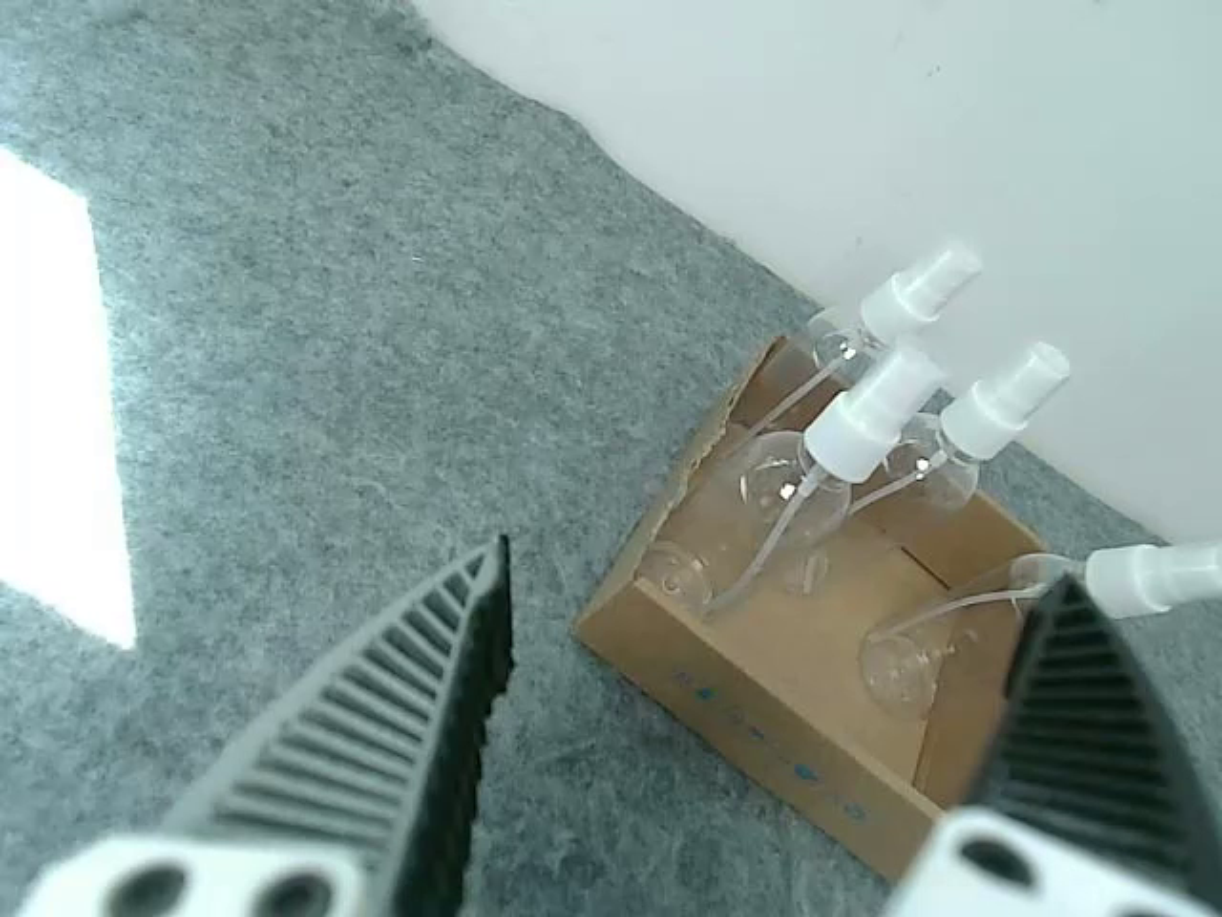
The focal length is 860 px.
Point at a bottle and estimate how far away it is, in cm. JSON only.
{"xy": [770, 505], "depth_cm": 29.3}
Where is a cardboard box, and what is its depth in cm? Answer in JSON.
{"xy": [760, 679], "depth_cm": 29.2}
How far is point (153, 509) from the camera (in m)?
0.285
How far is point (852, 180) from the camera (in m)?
0.463
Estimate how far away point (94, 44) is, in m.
0.369
